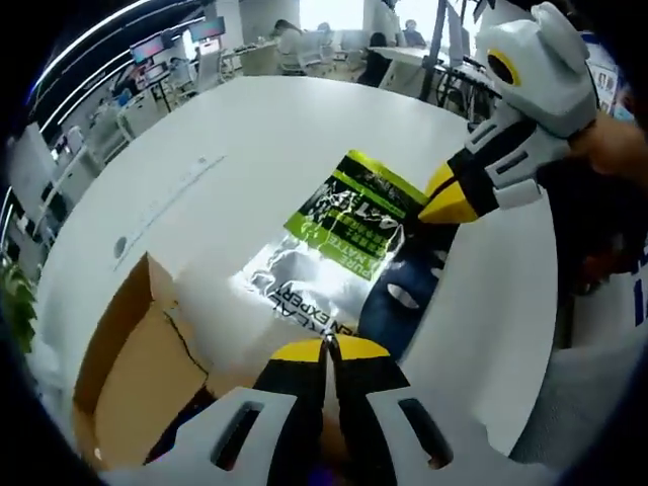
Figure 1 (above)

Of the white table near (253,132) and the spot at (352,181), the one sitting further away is the white table near (253,132).
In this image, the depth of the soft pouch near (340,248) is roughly 15.2 centimetres.
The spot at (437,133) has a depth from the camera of 34.3 centimetres.
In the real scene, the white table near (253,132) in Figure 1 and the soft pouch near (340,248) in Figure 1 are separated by 32.9 centimetres, point to point.
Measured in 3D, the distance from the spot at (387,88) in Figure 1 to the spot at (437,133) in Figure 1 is 197.2 centimetres.
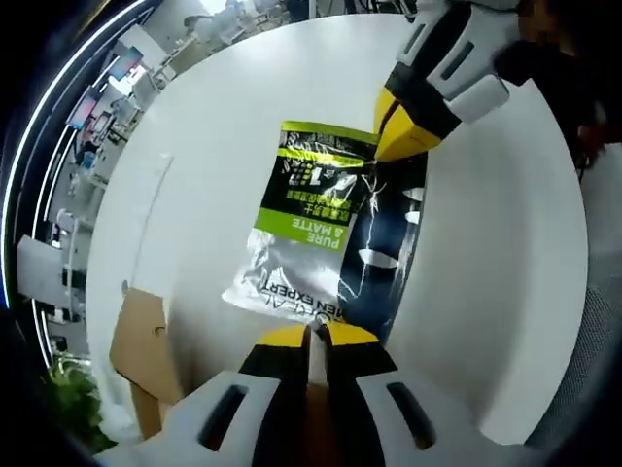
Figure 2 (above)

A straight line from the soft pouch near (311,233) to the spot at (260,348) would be 8.6 centimetres long.
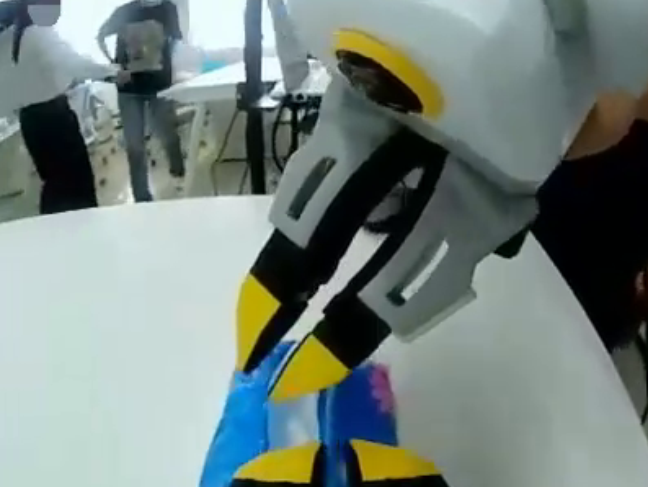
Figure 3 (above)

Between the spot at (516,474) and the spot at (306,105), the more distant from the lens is the spot at (306,105).
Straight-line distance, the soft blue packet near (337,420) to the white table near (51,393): 23.9 centimetres.
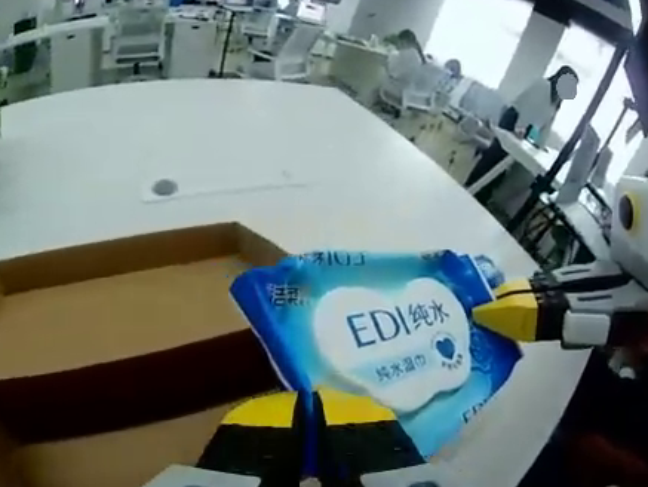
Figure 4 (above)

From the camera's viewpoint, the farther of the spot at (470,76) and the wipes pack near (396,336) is the spot at (470,76).
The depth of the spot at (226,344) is 21.9 centimetres.
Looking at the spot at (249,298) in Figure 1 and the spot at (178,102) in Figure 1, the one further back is the spot at (178,102) in Figure 1.
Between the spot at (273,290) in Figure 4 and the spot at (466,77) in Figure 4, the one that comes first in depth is the spot at (273,290) in Figure 4.
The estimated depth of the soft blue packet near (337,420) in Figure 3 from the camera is 14.0 centimetres.
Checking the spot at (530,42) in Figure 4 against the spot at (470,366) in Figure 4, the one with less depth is the spot at (470,366) in Figure 4.
